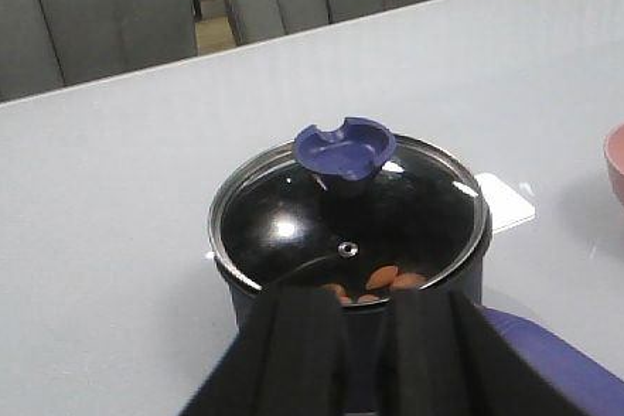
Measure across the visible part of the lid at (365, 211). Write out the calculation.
Real span ≈ 16.8 cm
Edges: (218, 193), (486, 227)
Apparent span = √((486 − 218)² + (227 − 193)²) = 270 px
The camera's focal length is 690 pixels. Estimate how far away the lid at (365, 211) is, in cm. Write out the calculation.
Depth = focal length × real span / apparent span = 690 × 16.8 / 270 = 42.9 cm
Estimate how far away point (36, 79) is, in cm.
123.8
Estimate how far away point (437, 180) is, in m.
0.450
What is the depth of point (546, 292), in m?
0.479
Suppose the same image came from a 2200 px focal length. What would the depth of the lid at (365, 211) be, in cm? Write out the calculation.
Depth = focal length × real span / apparent span = 2200 × 16.8 / 270 = 136.9 cm
